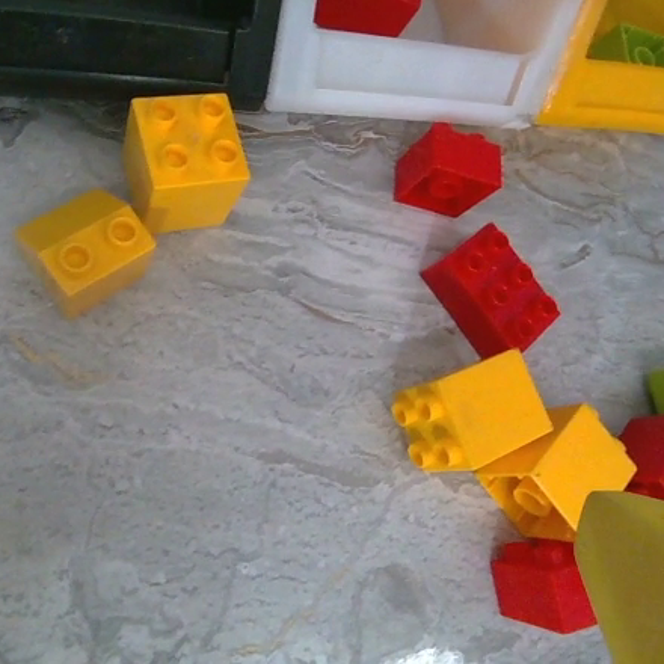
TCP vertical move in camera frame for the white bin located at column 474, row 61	Up.
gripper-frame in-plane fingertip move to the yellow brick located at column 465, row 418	Right: 2 inches / down: 2 inches.
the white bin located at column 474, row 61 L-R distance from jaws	Right: 3 inches.
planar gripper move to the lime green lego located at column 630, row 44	Right: 7 inches / up: 2 inches.
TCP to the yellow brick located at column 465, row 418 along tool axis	4 inches.
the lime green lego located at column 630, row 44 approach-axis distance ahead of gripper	10 inches.
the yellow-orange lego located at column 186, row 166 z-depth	7 inches.
